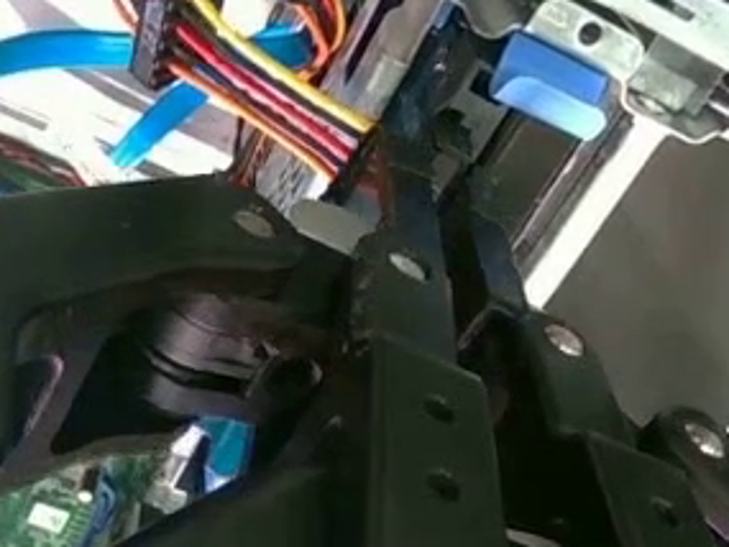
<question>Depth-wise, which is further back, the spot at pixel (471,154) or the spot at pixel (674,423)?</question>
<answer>spot at pixel (471,154)</answer>
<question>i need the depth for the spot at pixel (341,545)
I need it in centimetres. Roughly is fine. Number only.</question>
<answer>8</answer>
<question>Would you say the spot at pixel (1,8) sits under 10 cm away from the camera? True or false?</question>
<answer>false</answer>
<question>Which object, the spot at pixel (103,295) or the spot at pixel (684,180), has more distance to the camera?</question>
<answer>spot at pixel (684,180)</answer>
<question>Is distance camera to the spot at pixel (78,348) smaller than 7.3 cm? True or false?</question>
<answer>false</answer>
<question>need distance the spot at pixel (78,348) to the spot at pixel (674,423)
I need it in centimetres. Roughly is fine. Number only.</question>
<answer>7</answer>
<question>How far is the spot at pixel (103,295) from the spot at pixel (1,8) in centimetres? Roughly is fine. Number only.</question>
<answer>24</answer>
